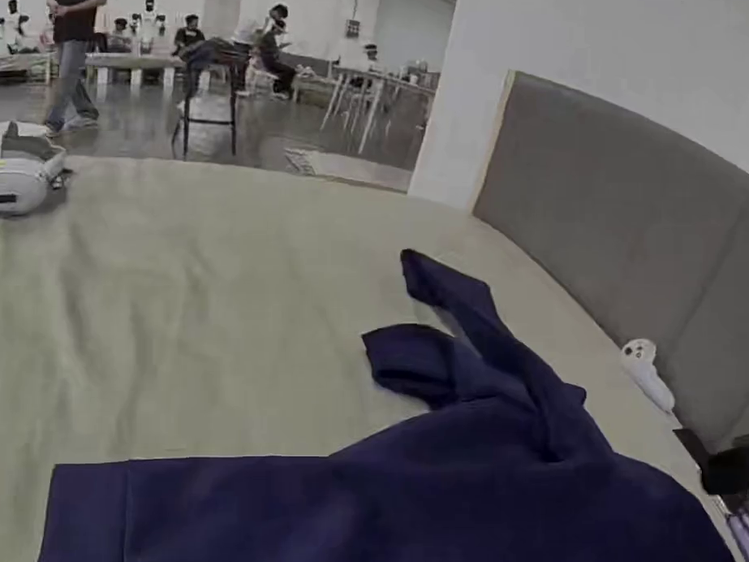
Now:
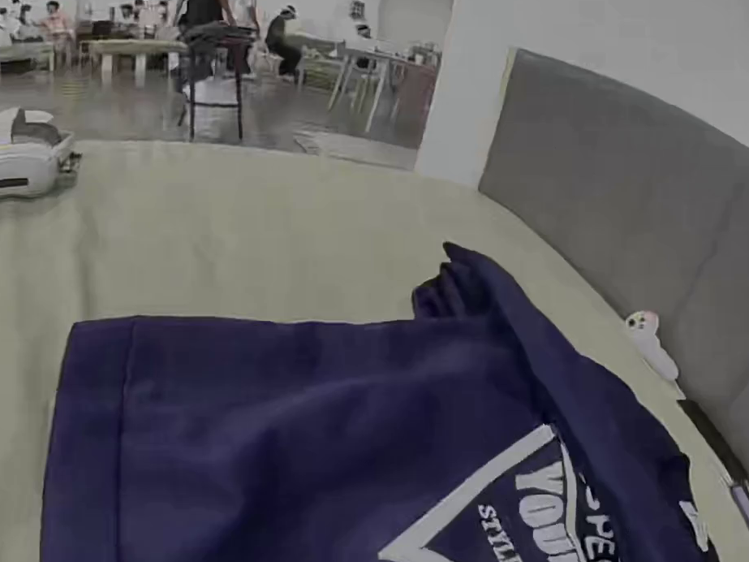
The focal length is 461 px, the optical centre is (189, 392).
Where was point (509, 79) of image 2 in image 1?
[506, 102]
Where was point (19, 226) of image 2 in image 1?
[6, 244]
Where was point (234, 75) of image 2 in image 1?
[229, 92]
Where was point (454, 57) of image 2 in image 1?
[448, 78]
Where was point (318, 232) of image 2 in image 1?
[313, 258]
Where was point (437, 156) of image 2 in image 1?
[431, 178]
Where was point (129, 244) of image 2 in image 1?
[119, 267]
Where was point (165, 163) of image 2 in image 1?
[158, 182]
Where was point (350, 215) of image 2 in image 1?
[345, 240]
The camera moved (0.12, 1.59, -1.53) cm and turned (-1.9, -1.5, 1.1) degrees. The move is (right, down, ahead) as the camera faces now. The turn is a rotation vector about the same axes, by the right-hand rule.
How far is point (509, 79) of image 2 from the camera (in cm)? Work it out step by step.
Same point in image 1: (506, 102)
Lens distortion: too large to triangulate
Estimated depth ~ 72.5 cm
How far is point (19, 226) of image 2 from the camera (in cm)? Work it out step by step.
Same point in image 1: (6, 244)
Lens distortion: too large to triangulate
Estimated depth ~ 53.3 cm
